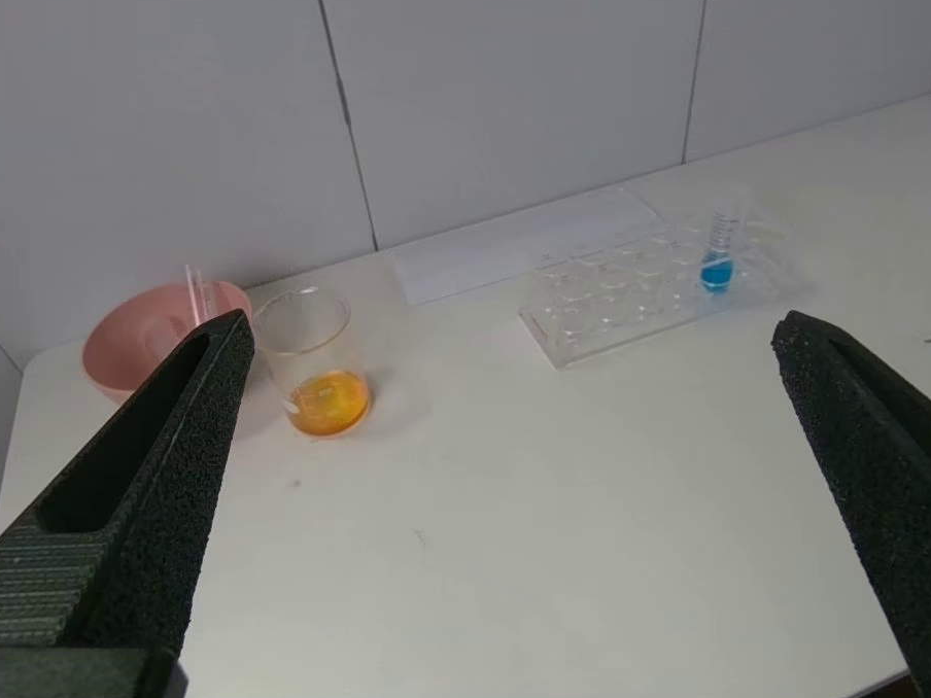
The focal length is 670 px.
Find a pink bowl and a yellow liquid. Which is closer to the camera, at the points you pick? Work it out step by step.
Pink bowl: at (148, 325), depth ≈ 62.9 cm
Yellow liquid: at (326, 403), depth ≈ 55.6 cm
Comparison: 55.6 < 62.9
Answer: yellow liquid
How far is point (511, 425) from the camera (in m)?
0.56
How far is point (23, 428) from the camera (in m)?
0.62
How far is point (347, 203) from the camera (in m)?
0.71
